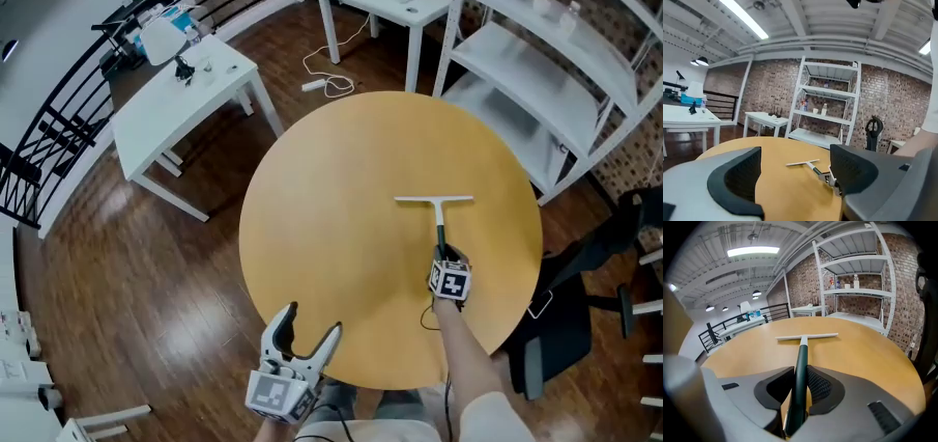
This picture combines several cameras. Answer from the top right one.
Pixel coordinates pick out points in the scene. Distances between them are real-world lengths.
Between point (842, 88) and point (788, 126), the distance is 1.41 m.
The range from the camera to point (814, 36) is 1.46 m.
Straight-line distance, point (741, 124) to point (830, 60): 3.47 m.
